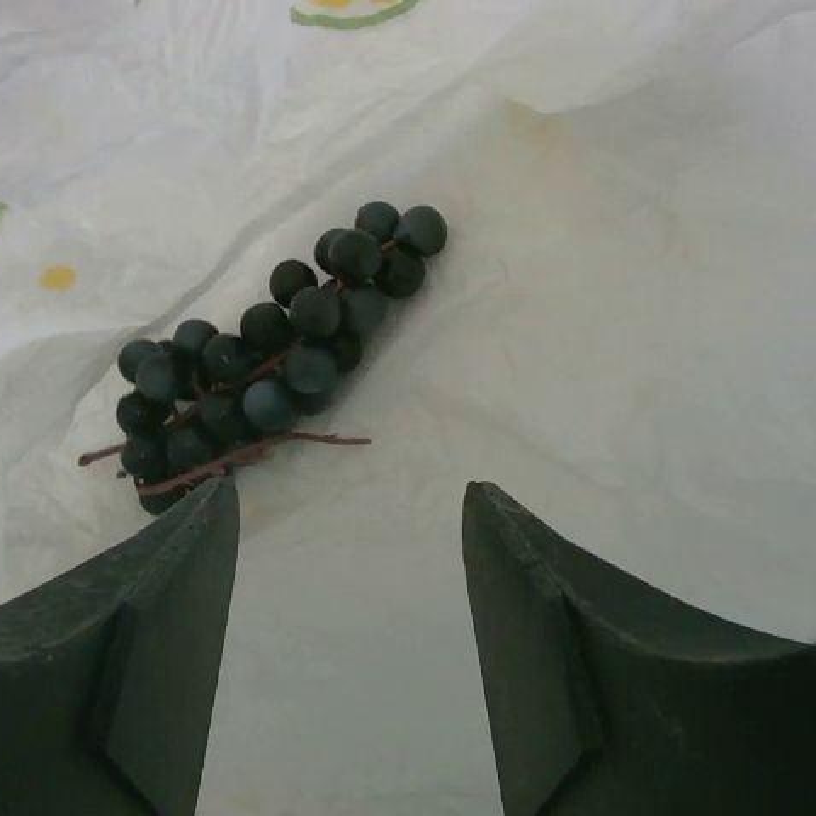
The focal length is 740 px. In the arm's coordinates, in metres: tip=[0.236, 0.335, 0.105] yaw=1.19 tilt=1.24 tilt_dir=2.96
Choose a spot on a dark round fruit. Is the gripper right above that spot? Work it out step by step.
Dark round fruit: pixel (291, 279)
Where the gripper would land: (513, 552)
Offset right in the picture: about -0.074 m
Offset up in the picture: about 0.106 m
Picture right, in the arm's axes = (cos(yaw), sin(yaw)) = (cos(1.19), sin(1.19)) = (0.372, 0.928)
Picture up, in the arm's axes = (-sin(yaw), cos(yaw)) = (-0.928, 0.372)
Move = offset right * picture right + offset up * picture up = -0.074 * (0.372, 0.928) + 0.106 * (-0.928, 0.372) = (-0.126, -0.029) m
New position = tip + move = (0.236, 0.335) + (-0.126, -0.029) = (0.110, 0.306) m
Distance to move = sqrt((-0.126)^2 + (-0.029)^2) = 0.129 m
Lined up (within 0.02 m)? 0.129 >= 0.02, so no
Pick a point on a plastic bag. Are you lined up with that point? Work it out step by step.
Plastic bag: pixel (742, 339)
Where the gripper would land: (513, 552)
Offset right in the picture: about 0.074 m
Offset up in the picture: about 0.058 m
Picture right, in the arm's axes = (cos(yaw), sin(yaw)) = (cos(1.19), sin(1.19)) = (0.372, 0.928)
Picture up, in the arm's axes = (-sin(yaw), cos(yaw)) = (-0.928, 0.372)
Move = offset right * picture right + offset up * picture up = 0.074 * (0.372, 0.928) + 0.058 * (-0.928, 0.372) = (-0.026, 0.090) m
New position = tip + move = (0.236, 0.335) + (-0.026, 0.090) = (0.210, 0.425) m
Distance to move = sqrt((-0.026)^2 + 0.090^2) = 0.094 m
Lined up (within 0.02 m)? 0.094 >= 0.02, so no
